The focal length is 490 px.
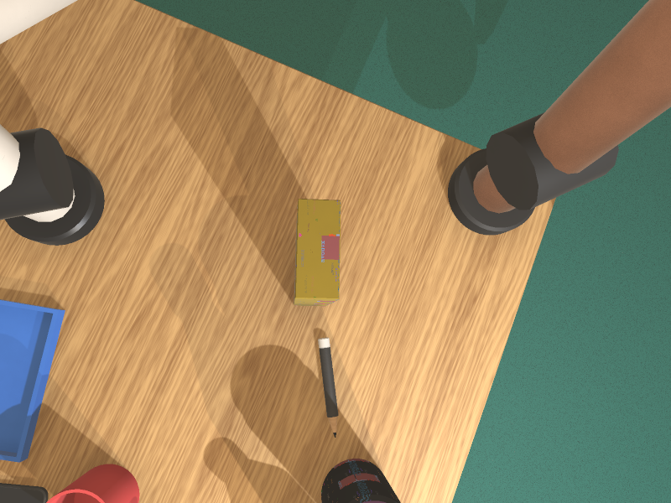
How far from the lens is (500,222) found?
24.26 inches

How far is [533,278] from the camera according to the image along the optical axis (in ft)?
4.314

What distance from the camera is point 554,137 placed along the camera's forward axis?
0.429m

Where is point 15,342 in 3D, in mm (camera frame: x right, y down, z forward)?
(-373, 106, 577)

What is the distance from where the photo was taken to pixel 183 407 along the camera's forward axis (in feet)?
1.921

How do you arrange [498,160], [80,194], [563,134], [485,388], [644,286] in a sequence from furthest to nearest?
[644,286], [485,388], [80,194], [498,160], [563,134]

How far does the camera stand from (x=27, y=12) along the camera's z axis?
0.428 metres

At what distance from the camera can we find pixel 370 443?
0.598m

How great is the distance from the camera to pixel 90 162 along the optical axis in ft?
2.024

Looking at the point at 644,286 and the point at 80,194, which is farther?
the point at 644,286

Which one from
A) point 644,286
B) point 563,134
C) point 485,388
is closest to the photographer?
point 563,134

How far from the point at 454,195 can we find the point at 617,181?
39.09 inches

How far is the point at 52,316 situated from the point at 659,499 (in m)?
1.455

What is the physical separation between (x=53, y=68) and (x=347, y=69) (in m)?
0.866

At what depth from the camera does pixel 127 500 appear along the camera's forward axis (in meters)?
0.530

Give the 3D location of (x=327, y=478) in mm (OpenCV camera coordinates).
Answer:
(-9, 263, 572)

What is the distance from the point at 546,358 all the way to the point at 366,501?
0.981 metres

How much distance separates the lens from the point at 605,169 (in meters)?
0.482

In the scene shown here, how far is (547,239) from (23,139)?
1.227 metres

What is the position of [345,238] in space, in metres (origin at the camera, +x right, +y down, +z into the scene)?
(0.012, -0.017, 0.632)

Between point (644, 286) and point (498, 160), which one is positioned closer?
point (498, 160)

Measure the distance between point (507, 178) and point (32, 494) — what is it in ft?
2.035

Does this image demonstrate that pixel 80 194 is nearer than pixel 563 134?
No
